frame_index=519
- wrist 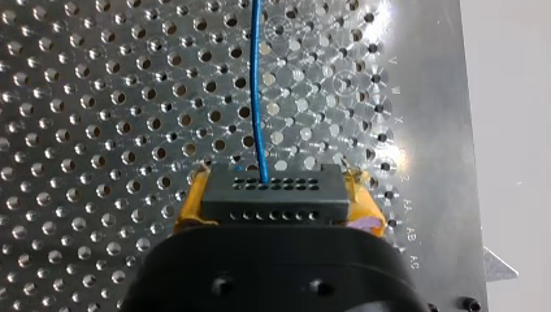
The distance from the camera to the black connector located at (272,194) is 112 mm.
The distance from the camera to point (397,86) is 273 mm.
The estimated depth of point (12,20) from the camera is 265 mm.
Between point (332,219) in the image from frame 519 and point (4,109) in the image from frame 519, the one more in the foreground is point (332,219) in the image from frame 519.
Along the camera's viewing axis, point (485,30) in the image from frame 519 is 277 mm out.
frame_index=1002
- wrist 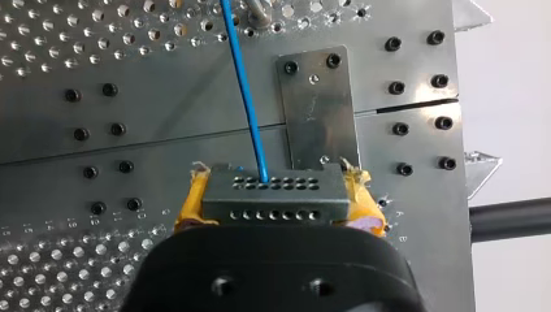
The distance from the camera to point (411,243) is 320 mm.
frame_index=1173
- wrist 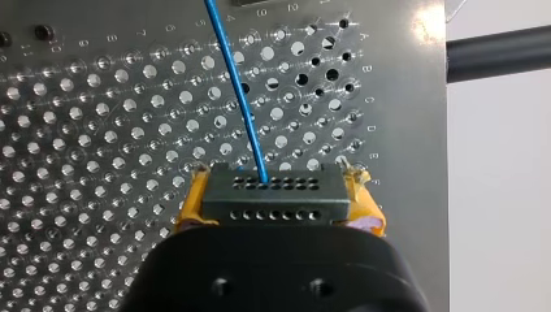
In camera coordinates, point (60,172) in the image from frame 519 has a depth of 273 mm.
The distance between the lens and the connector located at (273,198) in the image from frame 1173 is 112 mm.
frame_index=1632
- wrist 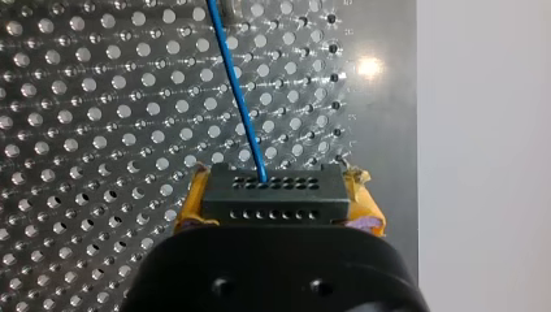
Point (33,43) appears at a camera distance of 263 mm.
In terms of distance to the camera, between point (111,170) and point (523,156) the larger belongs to point (523,156).
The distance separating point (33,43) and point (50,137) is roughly 63 mm.
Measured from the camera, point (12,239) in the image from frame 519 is 274 mm away.
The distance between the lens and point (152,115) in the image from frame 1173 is 278 mm.
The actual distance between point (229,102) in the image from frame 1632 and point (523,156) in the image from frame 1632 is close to 271 mm.
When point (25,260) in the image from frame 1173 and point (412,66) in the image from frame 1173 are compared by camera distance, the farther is point (25,260) in the image from frame 1173.
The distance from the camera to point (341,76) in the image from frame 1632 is 308 mm.
